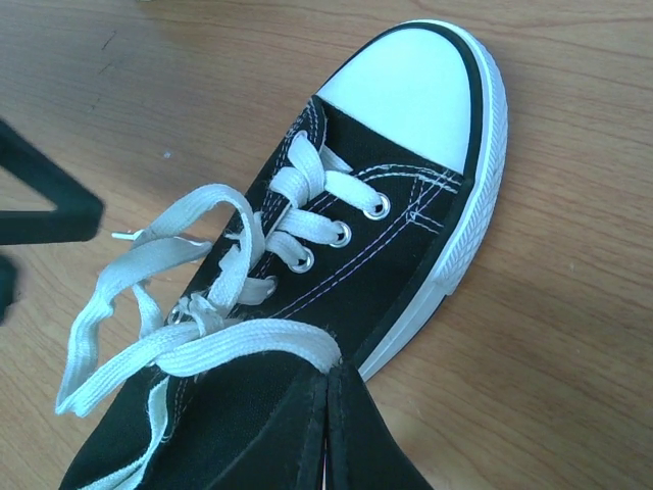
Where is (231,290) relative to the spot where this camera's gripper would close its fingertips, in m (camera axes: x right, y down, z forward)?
(-0.029, -0.020, 0.022)

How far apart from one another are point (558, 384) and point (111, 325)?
0.680 ft

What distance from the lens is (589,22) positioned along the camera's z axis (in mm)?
166

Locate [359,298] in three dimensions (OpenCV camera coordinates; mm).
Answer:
(11, 19, 137)

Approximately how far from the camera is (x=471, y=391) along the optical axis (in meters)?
0.142

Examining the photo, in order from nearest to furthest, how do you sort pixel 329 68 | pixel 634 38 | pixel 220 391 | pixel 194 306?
pixel 194 306 < pixel 220 391 < pixel 634 38 < pixel 329 68

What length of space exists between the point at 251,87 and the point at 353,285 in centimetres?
14.4

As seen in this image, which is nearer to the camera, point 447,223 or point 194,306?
point 194,306

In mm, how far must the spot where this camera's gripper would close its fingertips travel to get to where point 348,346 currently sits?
40

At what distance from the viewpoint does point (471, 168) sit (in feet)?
0.443

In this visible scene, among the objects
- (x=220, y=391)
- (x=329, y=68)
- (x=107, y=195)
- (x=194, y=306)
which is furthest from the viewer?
(x=107, y=195)

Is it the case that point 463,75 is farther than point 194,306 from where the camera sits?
Yes

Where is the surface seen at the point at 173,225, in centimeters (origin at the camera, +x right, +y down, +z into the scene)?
(-5.1, -0.6, 13.3)

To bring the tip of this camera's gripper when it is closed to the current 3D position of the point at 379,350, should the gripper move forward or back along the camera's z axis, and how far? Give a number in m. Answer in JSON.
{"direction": "forward", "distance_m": 0.041}

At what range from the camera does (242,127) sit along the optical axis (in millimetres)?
219

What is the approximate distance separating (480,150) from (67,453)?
23.5cm

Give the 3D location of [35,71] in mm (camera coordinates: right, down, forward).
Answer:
(-234, -138, 317)

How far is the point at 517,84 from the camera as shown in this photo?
0.554ft

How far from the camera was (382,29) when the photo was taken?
204mm

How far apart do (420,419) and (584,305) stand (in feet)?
0.229

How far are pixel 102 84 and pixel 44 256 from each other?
126 mm

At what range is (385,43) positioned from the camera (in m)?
0.152

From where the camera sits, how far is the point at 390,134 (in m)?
0.141

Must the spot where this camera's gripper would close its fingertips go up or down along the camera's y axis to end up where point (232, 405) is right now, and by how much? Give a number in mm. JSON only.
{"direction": "down", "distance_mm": 20}

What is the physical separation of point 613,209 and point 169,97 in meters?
0.241

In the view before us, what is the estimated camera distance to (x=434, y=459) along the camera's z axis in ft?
0.458

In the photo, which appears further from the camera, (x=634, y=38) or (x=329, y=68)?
(x=329, y=68)
